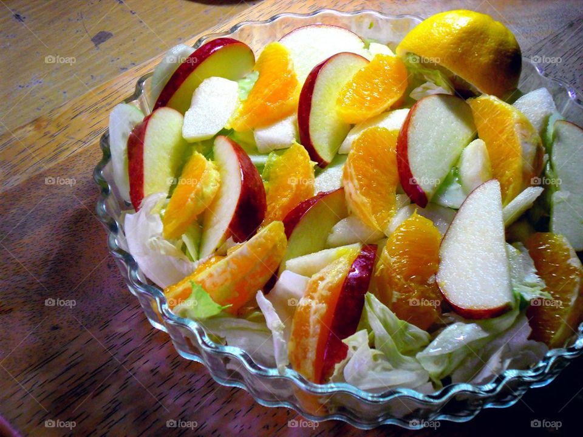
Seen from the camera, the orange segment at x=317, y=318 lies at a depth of 360mm.
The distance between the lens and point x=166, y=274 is 409mm.
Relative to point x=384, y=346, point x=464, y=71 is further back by 80mm.
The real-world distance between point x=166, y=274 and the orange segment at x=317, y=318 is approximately 91mm.
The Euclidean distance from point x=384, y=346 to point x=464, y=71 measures 169mm.
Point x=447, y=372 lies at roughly 366mm from the camera.
